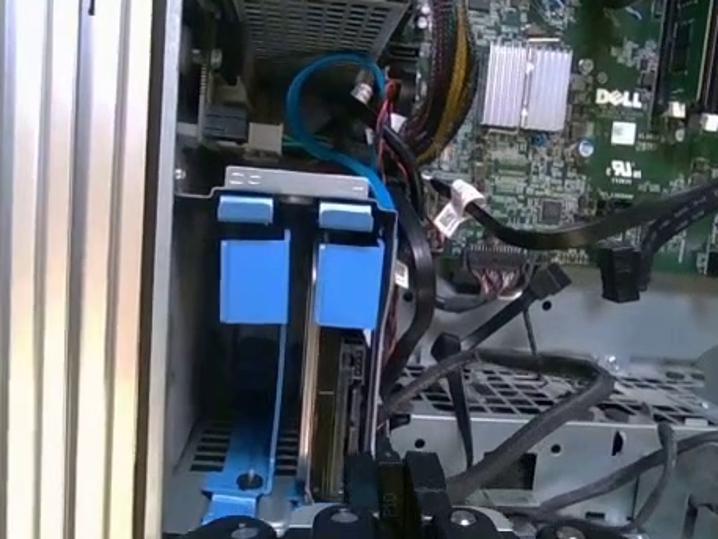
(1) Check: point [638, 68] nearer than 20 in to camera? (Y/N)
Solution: Y
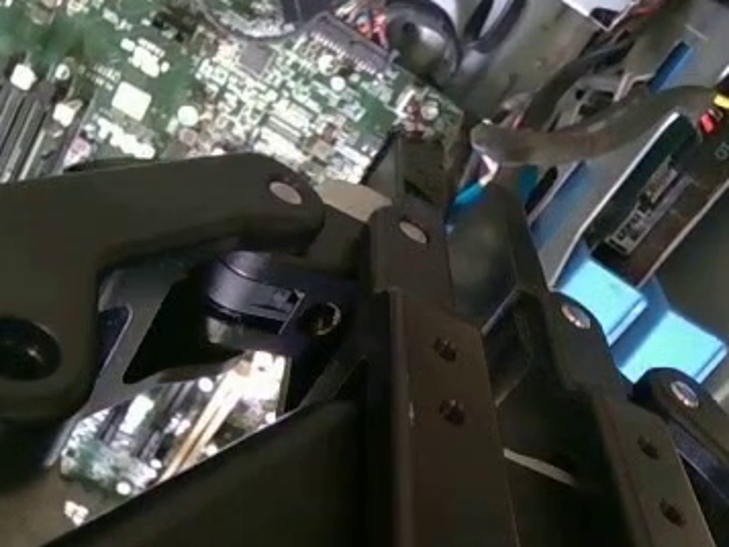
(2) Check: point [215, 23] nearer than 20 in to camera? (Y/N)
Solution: Y
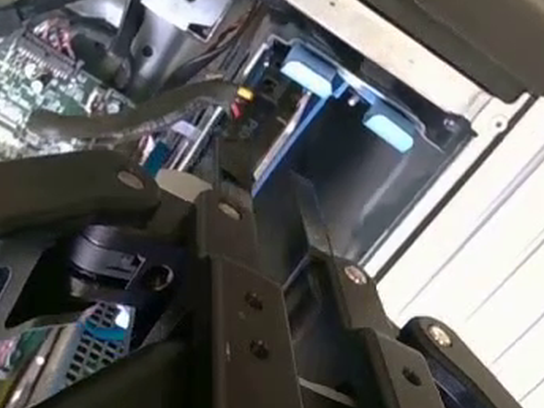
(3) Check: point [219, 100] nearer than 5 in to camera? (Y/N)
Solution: N
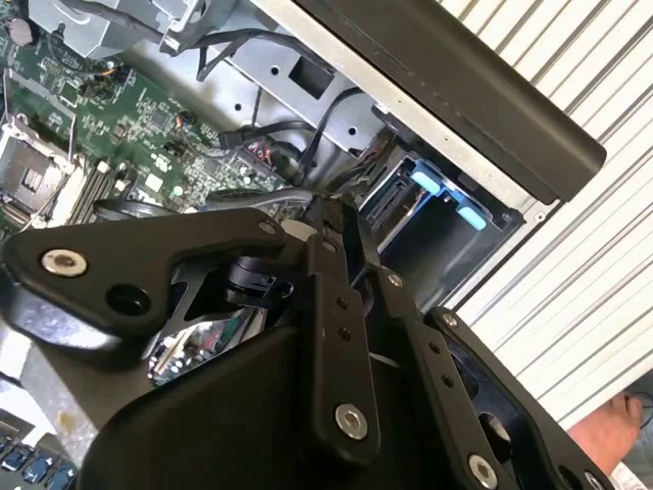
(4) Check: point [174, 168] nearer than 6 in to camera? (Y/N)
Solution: N
